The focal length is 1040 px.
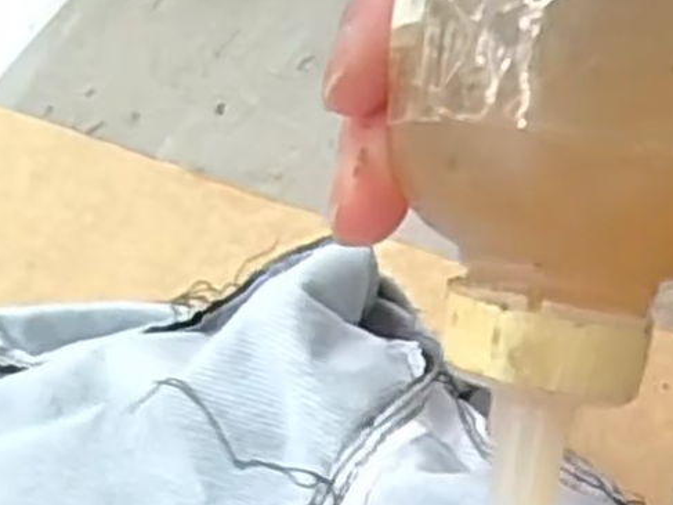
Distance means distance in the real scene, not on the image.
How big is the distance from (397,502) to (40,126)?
1.049ft

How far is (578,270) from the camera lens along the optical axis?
140 mm

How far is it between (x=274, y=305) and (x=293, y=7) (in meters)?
0.27

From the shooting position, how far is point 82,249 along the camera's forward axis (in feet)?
1.47

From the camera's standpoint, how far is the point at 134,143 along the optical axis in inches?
18.60

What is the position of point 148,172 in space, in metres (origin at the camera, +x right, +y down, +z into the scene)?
(-0.079, -0.034, 0.459)

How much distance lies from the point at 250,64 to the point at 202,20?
38 mm

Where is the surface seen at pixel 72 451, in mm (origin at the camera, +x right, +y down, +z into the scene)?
(-74, 57, 310)

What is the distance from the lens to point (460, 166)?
5.35 inches

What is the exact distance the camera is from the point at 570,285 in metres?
0.14

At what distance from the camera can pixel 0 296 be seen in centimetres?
44.0

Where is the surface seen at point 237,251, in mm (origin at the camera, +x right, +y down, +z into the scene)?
(-40, -1, 434)

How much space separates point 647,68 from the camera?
0.12 metres

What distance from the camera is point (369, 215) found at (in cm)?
15.7

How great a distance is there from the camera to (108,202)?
45.5 cm

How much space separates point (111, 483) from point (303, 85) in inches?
9.37

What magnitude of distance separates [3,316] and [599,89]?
0.30 meters
